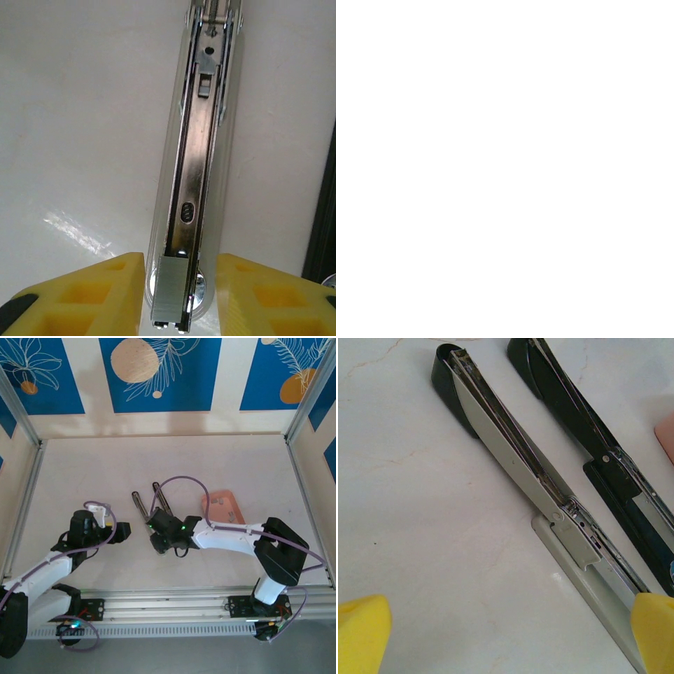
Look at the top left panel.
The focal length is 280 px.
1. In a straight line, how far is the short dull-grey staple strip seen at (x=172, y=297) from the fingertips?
27mm
